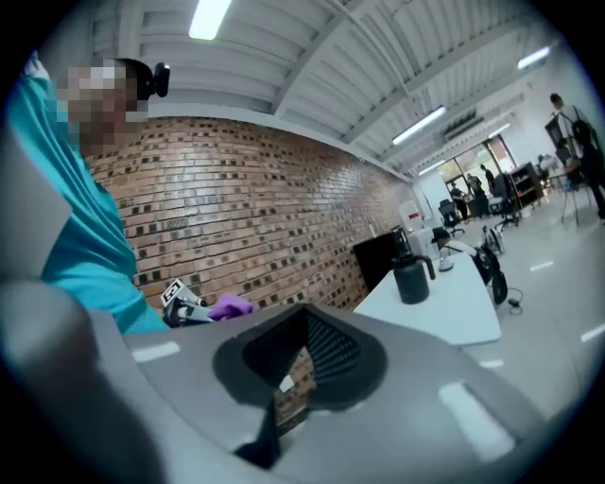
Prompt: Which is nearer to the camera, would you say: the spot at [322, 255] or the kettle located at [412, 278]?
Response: kettle located at [412, 278]

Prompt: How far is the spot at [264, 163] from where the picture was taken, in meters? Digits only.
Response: 1.073

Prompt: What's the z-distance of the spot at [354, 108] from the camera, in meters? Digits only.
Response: 1.713

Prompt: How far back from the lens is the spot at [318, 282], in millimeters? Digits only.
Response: 1014

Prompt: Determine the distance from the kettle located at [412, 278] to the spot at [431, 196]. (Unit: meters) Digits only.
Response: 6.041

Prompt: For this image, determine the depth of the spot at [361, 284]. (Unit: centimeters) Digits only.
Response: 128.0

